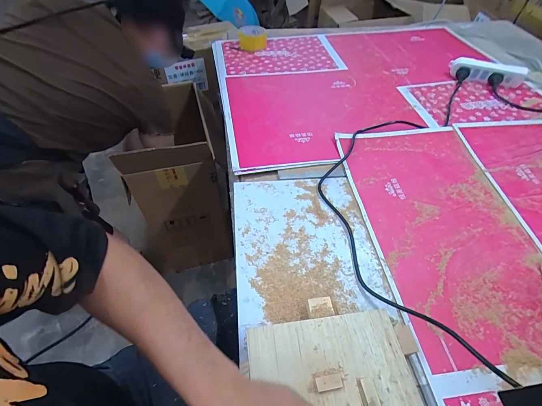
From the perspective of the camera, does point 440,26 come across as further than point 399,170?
Yes

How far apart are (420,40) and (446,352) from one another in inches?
43.22

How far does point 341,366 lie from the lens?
0.385 meters

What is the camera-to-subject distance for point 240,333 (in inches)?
17.05

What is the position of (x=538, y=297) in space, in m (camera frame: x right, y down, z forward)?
(0.445, 0.158, 0.484)

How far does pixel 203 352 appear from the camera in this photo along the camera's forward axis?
0.305 metres

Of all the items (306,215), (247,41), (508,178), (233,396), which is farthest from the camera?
(247,41)

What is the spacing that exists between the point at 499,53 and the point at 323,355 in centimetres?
125.4

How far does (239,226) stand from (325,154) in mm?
272

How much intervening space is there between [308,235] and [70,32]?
702 millimetres

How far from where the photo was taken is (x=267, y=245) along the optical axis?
53.4 cm

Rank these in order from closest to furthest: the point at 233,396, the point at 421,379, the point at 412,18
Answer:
the point at 233,396 < the point at 421,379 < the point at 412,18

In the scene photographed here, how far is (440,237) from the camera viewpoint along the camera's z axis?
1.822ft

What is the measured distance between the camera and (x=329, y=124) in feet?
2.405

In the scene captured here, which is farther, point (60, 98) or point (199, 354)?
point (60, 98)

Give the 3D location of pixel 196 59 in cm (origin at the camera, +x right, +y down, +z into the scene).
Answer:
(-33.3, -64.0, 128.6)

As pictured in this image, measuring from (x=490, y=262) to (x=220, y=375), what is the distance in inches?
20.05

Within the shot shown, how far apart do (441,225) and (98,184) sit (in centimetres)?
172.3

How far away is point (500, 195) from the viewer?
2.033 feet

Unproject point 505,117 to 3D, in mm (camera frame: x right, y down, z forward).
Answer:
(632, -232, 783)

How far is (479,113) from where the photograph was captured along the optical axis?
0.796 m

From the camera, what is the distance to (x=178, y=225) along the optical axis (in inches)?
40.66

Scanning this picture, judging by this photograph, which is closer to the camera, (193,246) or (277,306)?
(277,306)
